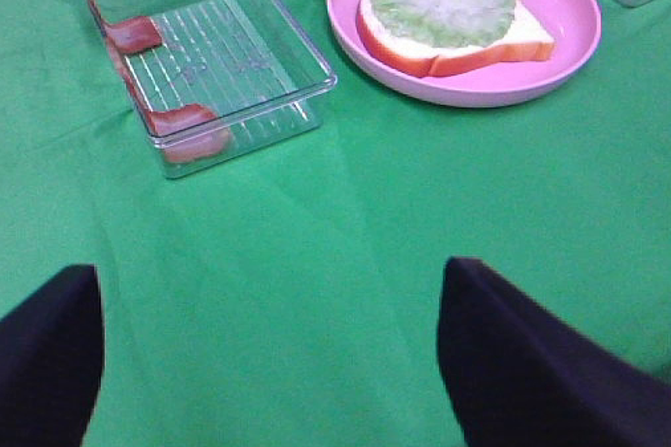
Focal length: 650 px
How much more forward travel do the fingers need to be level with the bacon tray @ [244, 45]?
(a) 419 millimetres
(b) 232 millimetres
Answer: (a) 419 millimetres
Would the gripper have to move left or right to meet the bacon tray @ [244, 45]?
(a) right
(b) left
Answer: (b) left
